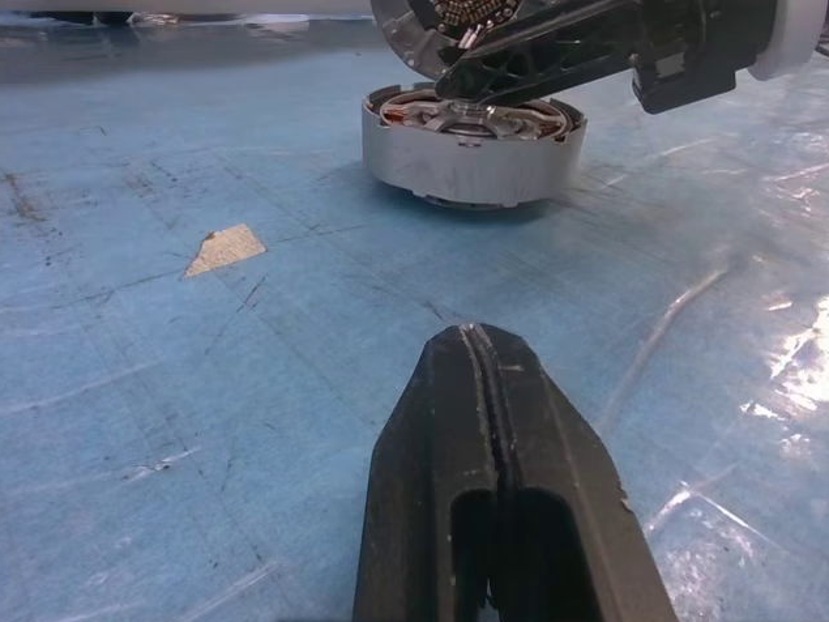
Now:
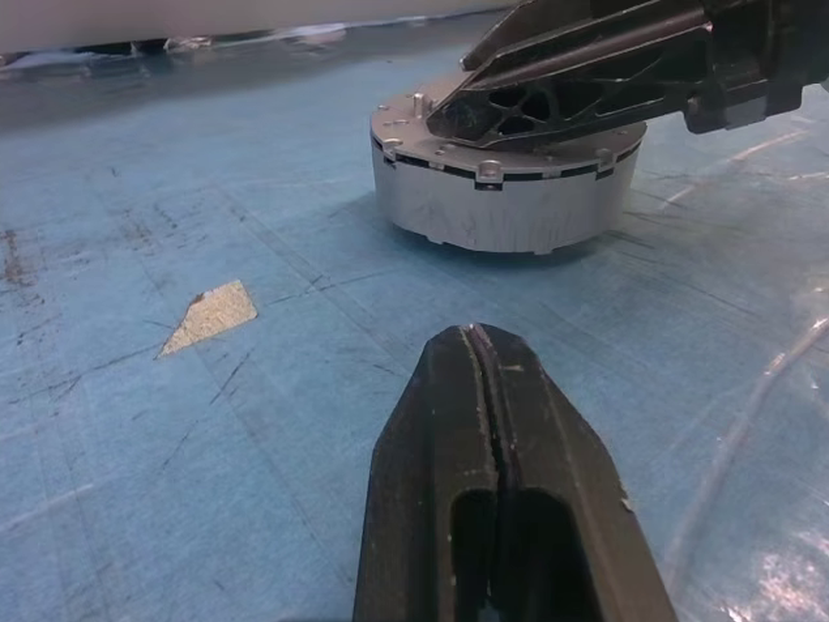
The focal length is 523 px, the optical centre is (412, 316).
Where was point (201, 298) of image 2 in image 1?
[212, 236]
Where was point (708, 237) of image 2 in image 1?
[638, 210]
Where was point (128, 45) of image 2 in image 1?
[90, 15]
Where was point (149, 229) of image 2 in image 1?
[150, 180]
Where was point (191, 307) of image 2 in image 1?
[204, 243]
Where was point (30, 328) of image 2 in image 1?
[55, 253]
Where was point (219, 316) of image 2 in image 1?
[232, 250]
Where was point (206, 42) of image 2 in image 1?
[172, 20]
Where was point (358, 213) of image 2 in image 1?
[344, 178]
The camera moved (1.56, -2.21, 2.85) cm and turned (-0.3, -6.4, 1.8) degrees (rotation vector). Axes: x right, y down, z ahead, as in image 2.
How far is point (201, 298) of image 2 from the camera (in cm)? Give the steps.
In image 1: (212, 236)
Lens distortion: small
Corrected for the turn = (212, 236) rotated by (0.3, 6.4, -1.8) degrees = (274, 241)
Disparity in x = 274 - 201 = 73 px
Pixels from centre = 274 - 412 = -138 px
Depth = (focal length * move right - pixels from centre * move ahead) / disparity = (523 * 1.56 - (-138) * 2.85) / 73 = (815.88 - (-393.3)) / 73 = 1209.18 / 73 = 16.6 cm
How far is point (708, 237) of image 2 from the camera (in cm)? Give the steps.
In image 1: (638, 210)
Lens distortion: small
Corrected for the turn = (638, 210) rotated by (0.3, 6.4, -1.8) degrees = (708, 193)
Disparity in y = 193 - 237 = -44 px
Pixels from centre = 193 - 316 = -123 px
Depth = (focal length * move down - pixels from centre * move ahead) / disparity = (523 * (-2.21) - (-123) * 2.85) / (-44) = (-1155.83 - (-350.55)) / (-44) = -805.28 / (-44) = 18.3 cm
